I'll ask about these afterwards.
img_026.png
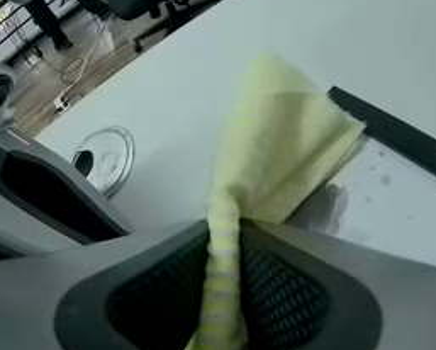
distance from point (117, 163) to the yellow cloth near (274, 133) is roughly twelve centimetres
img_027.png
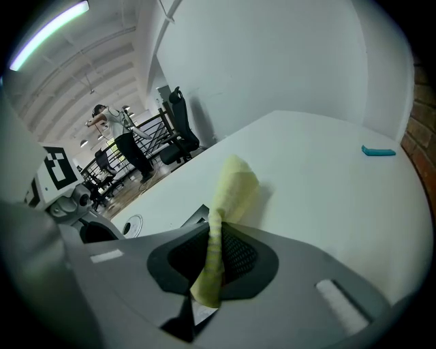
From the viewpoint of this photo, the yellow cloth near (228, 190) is eleven centimetres away.
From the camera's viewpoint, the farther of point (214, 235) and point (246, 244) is point (214, 235).
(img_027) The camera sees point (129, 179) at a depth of two hundred thirty-five centimetres.
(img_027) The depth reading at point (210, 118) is one hundred twenty-two centimetres.
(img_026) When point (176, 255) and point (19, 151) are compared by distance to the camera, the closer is point (176, 255).
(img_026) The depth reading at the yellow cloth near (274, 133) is twelve centimetres.
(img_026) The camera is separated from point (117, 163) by eighteen centimetres.
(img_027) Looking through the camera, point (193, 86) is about one hundred eight centimetres away.
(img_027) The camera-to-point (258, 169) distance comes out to eighteen centimetres.
